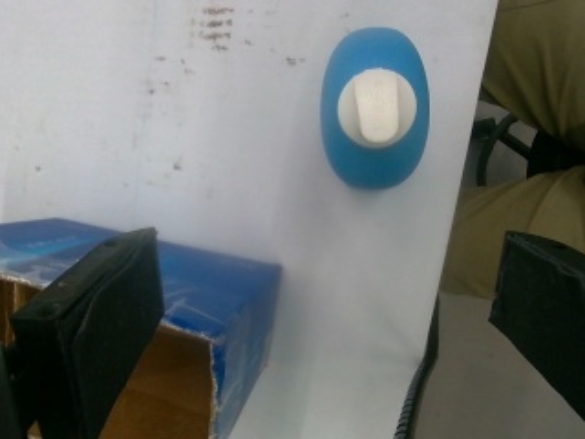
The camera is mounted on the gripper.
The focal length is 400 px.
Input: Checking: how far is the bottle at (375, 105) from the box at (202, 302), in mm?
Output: 160 mm
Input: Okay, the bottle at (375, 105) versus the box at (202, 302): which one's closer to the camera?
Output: the bottle
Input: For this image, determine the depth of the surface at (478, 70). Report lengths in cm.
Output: 33.3 cm
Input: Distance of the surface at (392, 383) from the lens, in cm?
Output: 36.8 cm
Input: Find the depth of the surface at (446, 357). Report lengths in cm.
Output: 100.4 cm
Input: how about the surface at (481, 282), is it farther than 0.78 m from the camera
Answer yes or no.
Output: no
